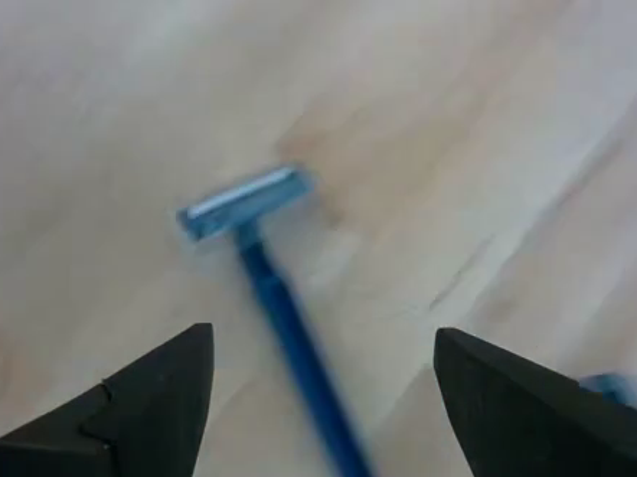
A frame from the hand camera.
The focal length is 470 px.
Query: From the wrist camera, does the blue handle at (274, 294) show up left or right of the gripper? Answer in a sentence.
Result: To reach the blue handle at (274, 294), the hand has to go left.
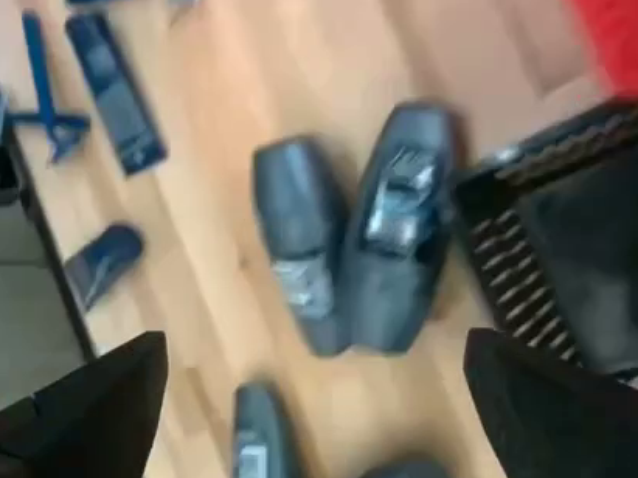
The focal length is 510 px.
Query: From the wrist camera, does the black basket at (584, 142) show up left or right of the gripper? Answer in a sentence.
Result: To reach the black basket at (584, 142), the hand has to go right.
